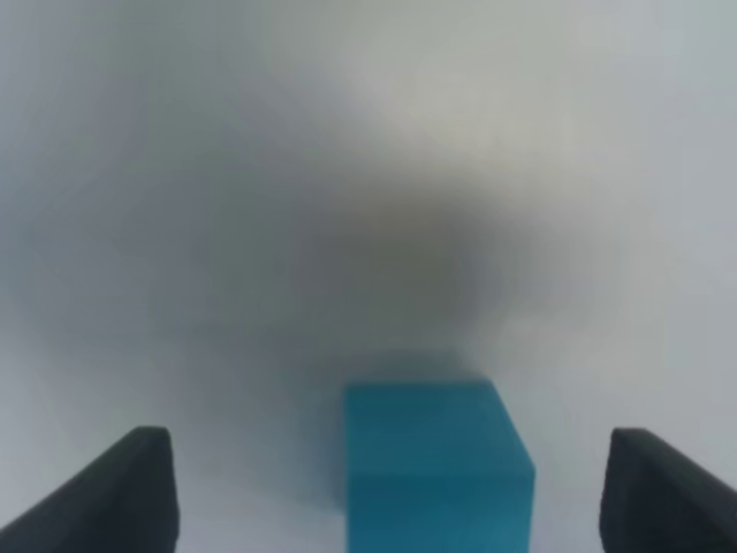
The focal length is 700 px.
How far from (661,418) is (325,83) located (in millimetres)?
120

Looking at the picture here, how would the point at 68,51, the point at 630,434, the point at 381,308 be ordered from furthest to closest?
1. the point at 381,308
2. the point at 68,51
3. the point at 630,434

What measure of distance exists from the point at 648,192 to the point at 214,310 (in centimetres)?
10.7

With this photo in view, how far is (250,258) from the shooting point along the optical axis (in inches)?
6.29

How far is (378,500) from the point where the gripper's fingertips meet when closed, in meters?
0.020

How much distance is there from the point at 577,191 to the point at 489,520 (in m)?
0.079

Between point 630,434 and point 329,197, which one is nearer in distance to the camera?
point 630,434

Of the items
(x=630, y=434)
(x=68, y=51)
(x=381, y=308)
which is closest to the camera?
(x=630, y=434)

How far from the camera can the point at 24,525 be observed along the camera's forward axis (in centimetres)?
8.8

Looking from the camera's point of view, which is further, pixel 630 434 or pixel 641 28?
pixel 641 28

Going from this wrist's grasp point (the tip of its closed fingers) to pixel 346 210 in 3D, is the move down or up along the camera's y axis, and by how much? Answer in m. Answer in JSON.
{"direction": "up", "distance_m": 0.047}

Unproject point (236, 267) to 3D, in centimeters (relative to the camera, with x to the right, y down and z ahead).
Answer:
(-3.2, -0.3, 16.0)

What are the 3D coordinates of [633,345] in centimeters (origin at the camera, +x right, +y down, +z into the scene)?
(6.6, 1.6, 17.8)

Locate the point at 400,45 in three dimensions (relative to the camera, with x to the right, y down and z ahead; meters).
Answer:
(0.006, -0.052, 0.156)

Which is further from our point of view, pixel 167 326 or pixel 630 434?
pixel 167 326

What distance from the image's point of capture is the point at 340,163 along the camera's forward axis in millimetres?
160

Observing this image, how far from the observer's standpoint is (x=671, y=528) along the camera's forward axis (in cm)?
9.8

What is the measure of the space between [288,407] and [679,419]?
10.2cm

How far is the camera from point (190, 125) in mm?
151

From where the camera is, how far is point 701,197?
0.556ft

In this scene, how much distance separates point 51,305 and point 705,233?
0.508 ft

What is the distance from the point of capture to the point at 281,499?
17.8cm

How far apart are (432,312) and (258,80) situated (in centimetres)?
6.7

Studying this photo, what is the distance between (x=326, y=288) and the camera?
0.540ft

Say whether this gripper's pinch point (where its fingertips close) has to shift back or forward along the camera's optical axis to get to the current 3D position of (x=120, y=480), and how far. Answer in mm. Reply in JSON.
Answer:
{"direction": "back", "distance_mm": 25}

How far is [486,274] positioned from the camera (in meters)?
0.170

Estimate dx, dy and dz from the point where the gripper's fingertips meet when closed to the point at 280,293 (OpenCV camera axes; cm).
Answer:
(-2.5, -2.7, 3.9)
